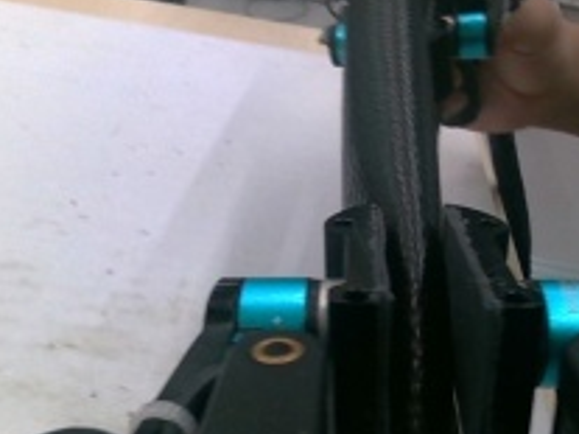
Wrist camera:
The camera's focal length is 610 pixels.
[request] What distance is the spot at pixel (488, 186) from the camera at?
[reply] Around 0.387 metres
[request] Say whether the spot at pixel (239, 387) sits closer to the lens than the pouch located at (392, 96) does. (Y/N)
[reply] Y
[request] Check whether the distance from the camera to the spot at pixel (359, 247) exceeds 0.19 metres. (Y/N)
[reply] N
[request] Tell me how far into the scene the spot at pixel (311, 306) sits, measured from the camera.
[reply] Around 0.088 metres
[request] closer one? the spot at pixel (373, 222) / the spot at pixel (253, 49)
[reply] The spot at pixel (373, 222)
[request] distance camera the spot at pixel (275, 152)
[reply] Around 0.390 metres
